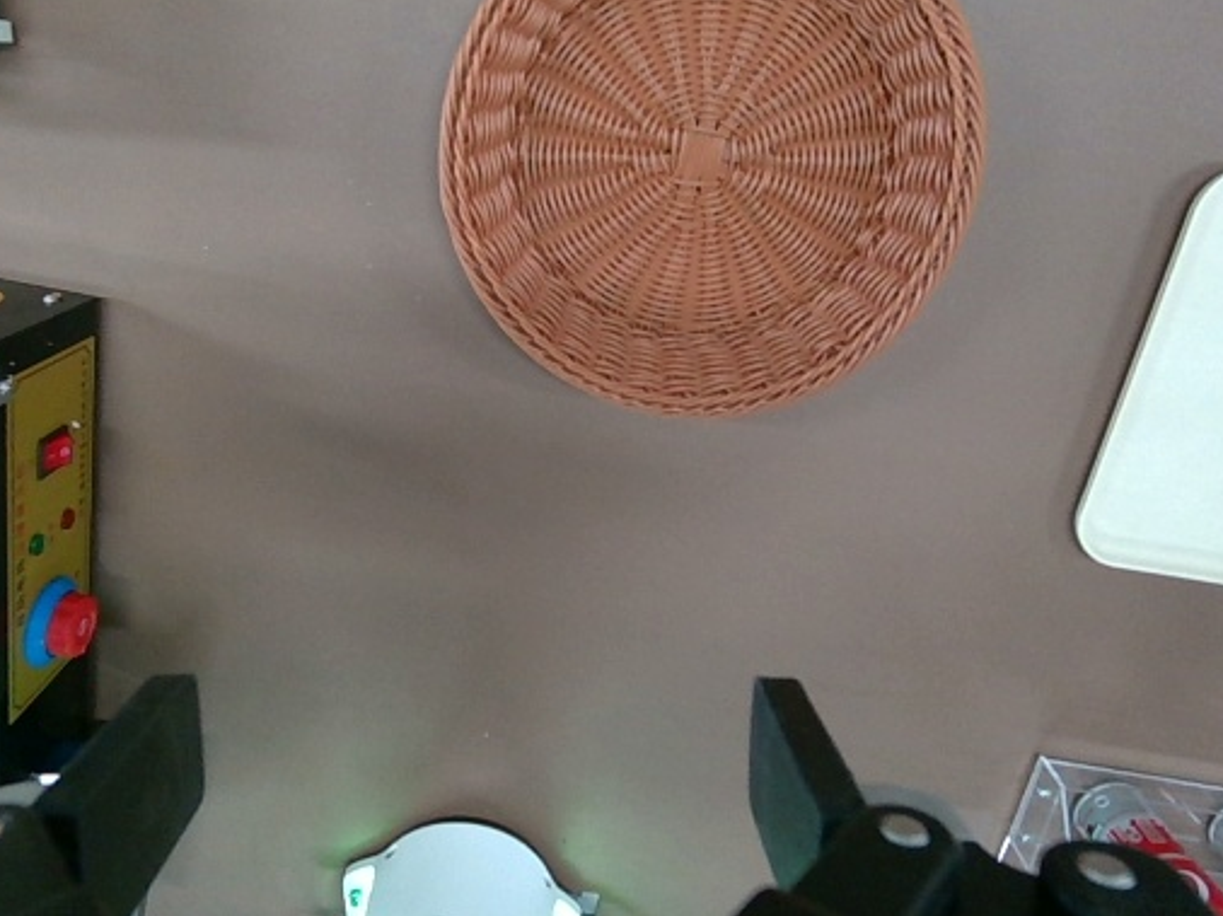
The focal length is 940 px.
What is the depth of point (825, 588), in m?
0.643
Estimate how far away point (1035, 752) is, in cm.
67.5
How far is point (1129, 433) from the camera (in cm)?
59.6
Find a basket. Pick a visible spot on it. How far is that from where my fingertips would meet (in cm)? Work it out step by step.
Where the fingertips would meet: pixel (483, 692), depth ≈ 16.3 cm
Basket: pixel (716, 112), depth ≈ 53.9 cm
Forward = object depth − fingertip depth = 53.9 − 16.3 = 37.6 cm
Right of the fingertips ≈ 10.6 cm
Down from the fingertips ≈ -21.4 cm
Total distance = √(forward² + right² + down²) = √(37.6² + 10.6² + (-21.4)²) = 44.5 cm
